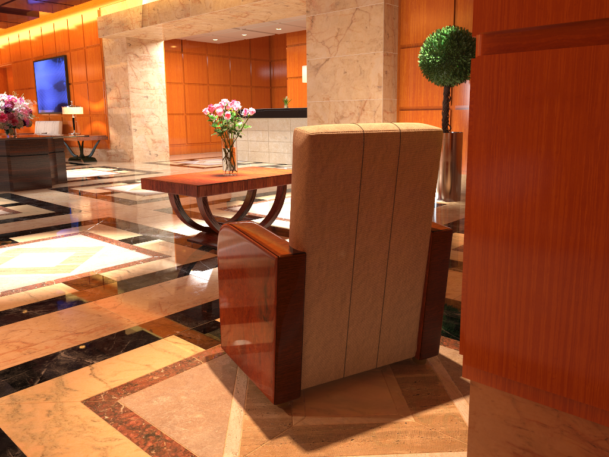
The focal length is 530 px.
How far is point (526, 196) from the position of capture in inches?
45.9

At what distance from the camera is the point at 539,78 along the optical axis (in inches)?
43.9

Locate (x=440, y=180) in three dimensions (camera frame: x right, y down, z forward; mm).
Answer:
(1546, -312, 5995)

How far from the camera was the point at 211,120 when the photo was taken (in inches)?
161

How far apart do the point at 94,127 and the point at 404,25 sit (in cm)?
884

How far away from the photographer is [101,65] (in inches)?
483

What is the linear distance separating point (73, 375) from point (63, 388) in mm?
101

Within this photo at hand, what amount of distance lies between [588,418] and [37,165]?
308 inches

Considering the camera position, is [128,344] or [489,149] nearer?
[489,149]

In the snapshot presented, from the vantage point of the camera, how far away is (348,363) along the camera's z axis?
190cm

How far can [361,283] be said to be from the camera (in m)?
1.82

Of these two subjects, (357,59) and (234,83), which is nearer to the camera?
(357,59)

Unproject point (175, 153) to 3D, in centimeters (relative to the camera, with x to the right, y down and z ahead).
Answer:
(-344, -143, 1409)

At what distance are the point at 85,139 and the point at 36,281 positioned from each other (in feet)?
30.6

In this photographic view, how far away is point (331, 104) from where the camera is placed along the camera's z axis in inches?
293

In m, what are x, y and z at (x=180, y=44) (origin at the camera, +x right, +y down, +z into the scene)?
(-3.25, -4.27, 13.80)

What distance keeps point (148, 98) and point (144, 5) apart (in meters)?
2.36

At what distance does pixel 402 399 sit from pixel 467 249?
0.80m

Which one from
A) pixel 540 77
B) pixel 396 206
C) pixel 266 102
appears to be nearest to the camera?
pixel 540 77

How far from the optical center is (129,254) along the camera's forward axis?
389 cm

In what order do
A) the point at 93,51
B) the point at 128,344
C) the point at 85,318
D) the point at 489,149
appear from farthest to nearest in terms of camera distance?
1. the point at 93,51
2. the point at 85,318
3. the point at 128,344
4. the point at 489,149

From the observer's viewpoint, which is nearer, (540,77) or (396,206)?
(540,77)

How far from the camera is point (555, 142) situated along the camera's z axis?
3.64 feet
